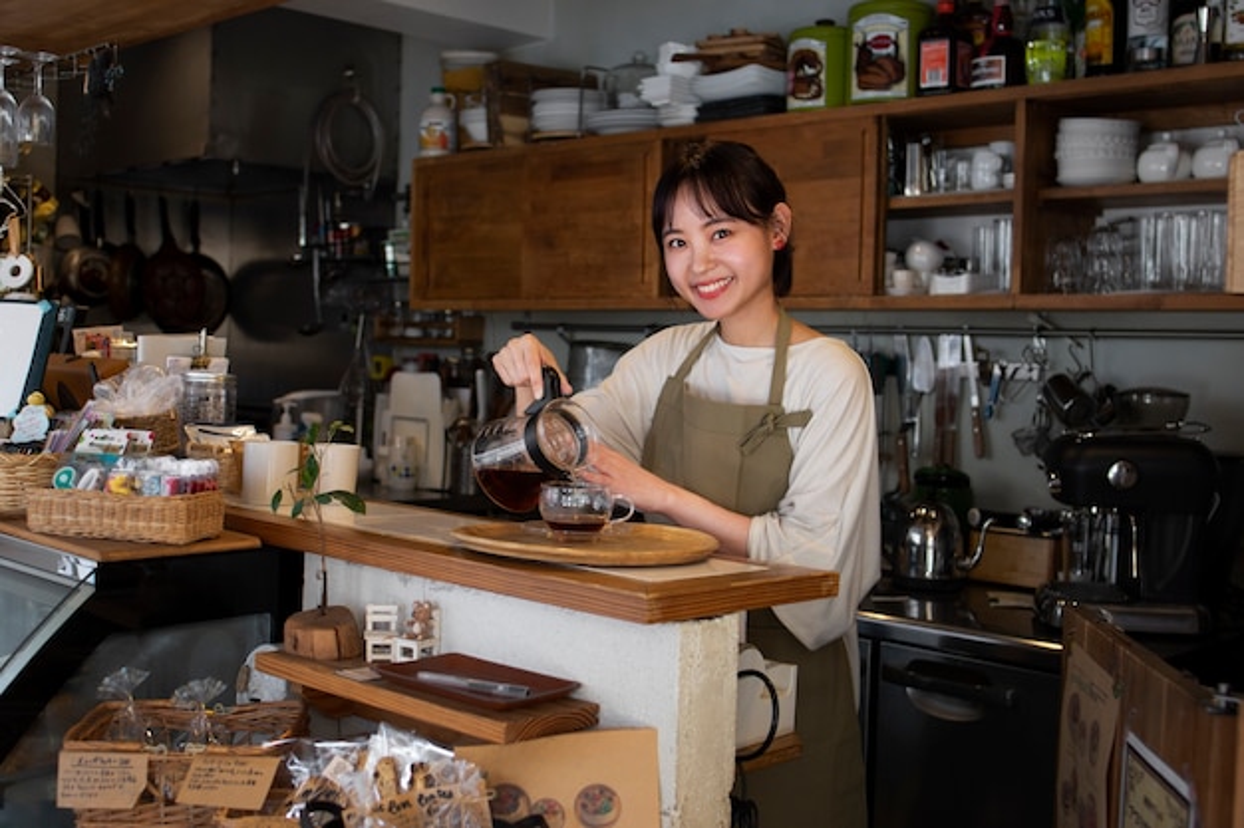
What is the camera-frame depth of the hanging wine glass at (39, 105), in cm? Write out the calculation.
Edge pixels: (37, 53), (37, 146)
Physical span across the view ≈ 19.5 cm
Apparent span = 146 − 53 = 93 px
Focal length ≈ 1460 px
Distance = focal length × physical span / apparent span = 1460 × 19.5 / 93 = 306.1 cm
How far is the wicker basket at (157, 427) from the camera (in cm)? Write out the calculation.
Edge pixels: (115, 425), (180, 425)
Physical span across the view ≈ 11.2 cm
Apparent span = 180 − 115 = 65 px
Distance = focal length × physical span / apparent span = 1460 × 11.2 / 65 = 251.6 cm
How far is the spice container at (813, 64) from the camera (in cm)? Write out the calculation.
Edge pixels: (817, 20), (817, 108)
Physical span across the view ≈ 25.6 cm
Apparent span = 108 − 20 = 88 px
Distance = focal length × physical span / apparent span = 1460 × 25.6 / 88 = 424.7 cm
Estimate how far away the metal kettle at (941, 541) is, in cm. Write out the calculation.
Edge pixels: (893, 546), (985, 546)
Physical span across the view ≈ 23.9 cm
Apparent span = 985 − 893 = 92 px
Distance = focal length × physical span / apparent span = 1460 × 23.9 / 92 = 379.3 cm
